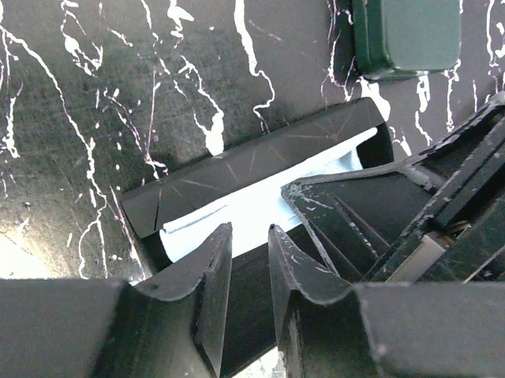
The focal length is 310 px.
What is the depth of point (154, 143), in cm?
17.0
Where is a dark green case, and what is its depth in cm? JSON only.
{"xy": [405, 38], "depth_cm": 19.5}
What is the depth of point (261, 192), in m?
0.162
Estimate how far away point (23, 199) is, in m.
0.148
